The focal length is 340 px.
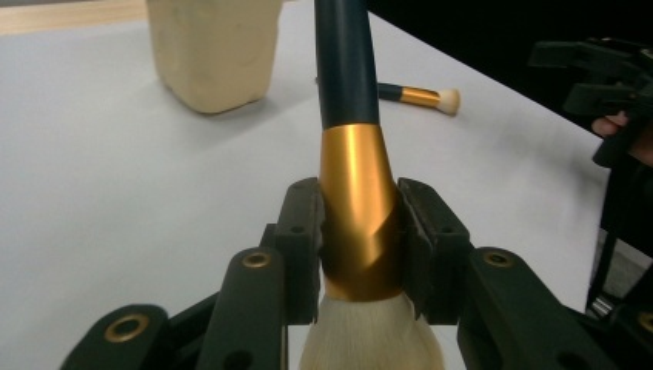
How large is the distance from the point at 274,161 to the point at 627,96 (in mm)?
278

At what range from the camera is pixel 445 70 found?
48.6 centimetres

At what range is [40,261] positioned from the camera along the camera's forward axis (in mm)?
175

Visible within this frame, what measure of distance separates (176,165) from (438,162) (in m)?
0.234

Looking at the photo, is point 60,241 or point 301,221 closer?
point 301,221

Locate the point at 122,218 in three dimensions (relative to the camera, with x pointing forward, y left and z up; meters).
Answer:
(0.203, 0.125, -0.020)

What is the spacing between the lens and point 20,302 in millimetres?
160

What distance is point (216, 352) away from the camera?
0.156 ft

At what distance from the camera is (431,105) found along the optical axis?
389 mm

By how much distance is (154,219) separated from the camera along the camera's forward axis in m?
0.208

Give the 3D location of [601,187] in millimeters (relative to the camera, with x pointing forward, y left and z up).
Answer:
(375, -310, -2)

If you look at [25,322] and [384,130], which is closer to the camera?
[25,322]

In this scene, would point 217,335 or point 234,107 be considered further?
point 234,107

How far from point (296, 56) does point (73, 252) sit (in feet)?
1.009

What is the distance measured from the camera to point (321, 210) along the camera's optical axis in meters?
0.080

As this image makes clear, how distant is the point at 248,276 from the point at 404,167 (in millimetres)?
263

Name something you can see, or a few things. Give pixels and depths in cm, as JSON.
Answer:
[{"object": "big brush", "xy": [358, 208], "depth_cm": 7.8}]

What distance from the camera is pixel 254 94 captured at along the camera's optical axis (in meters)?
0.303
